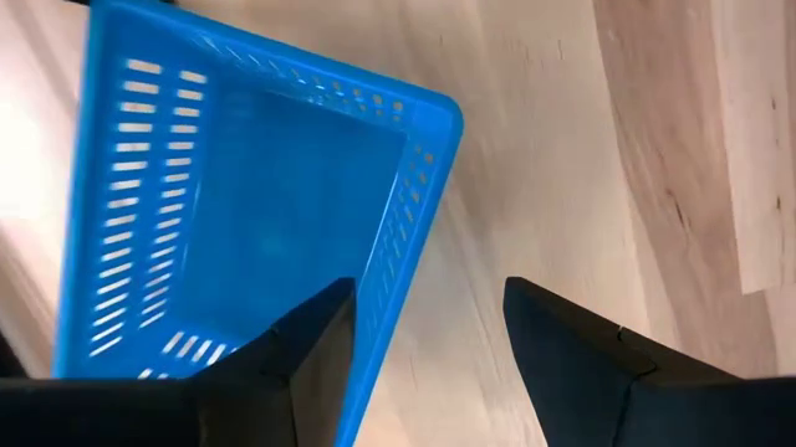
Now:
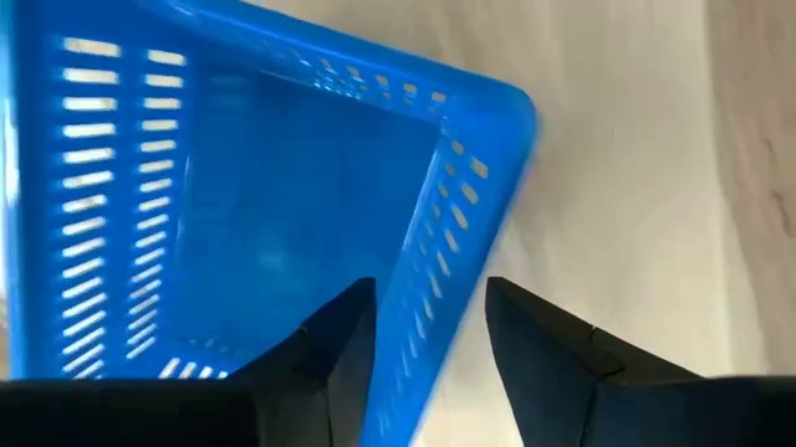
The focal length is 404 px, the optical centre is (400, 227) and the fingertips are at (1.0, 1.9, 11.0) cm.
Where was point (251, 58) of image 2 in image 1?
[258, 79]
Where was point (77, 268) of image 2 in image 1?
[112, 255]
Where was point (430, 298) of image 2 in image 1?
[388, 277]
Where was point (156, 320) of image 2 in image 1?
[166, 306]
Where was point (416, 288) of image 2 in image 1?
[380, 272]
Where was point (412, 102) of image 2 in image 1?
[380, 112]
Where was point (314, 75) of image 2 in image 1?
[307, 92]
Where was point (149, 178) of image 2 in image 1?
[170, 187]
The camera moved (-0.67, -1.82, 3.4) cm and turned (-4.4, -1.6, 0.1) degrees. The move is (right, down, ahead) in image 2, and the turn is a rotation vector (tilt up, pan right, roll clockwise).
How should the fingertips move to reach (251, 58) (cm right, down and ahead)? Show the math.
Match in image 1: (258, 79)
Lens distortion: small
With the camera's turn undone = (258, 79) rotated by (4.4, 1.6, -0.1) degrees = (266, 45)
Parallax in x = 266 - 251 = 15 px
Pixels from centre = 266 - 400 = -134 px
Depth = (focal length * move right - pixels from centre * move ahead) / parallax = (404 * (-0.67) - (-134) * 3.4) / 15 = (-270.68 - (-455.6)) / 15 = 184.92 / 15 = 12.3 cm
Right of the camera = (x - centre x) * depth / focal length = (251 - 400) * 12.3 / 404 = -4.5 cm
Down from the camera = (y - centre y) * depth / focal length = (58 - 227) * 12.3 / 404 = -5.1 cm
Offset = (right, down, depth) - fingertips = (-4.5, -5.1, 12.3) - (1.0, 1.9, 11.0) = (-5.5, -7.0, 1.3) cm
Would the fingertips close on that exact spot? no
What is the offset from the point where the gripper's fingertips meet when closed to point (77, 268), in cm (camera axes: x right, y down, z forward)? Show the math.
Match in image 1: (112, 255)
Lens distortion: small
With the camera's turn undone = (112, 255) rotated by (4.4, 1.6, -0.1) degrees = (129, 224)
Parallax in x = 129 - 77 = 52 px
Pixels from centre = 129 - 400 = -271 px
Depth = (focal length * move right - pixels from centre * move ahead) / parallax = (404 * (-0.67) - (-271) * 3.4) / 52 = (-270.68 - (-921.4)) / 52 = 650.72 / 52 = 12.5 cm
Right of the camera = (x - centre x) * depth / focal length = (77 - 400) * 12.5 / 404 = -10.0 cm
Down from the camera = (y - centre y) * depth / focal length = (268 - 227) * 12.5 / 404 = 1.3 cm
Offset = (right, down, depth) - fingertips = (-10.0, 1.3, 12.5) - (1.0, 1.9, 11.0) = (-11.0, -0.6, 1.5) cm
Would the fingertips close on that exact spot? no
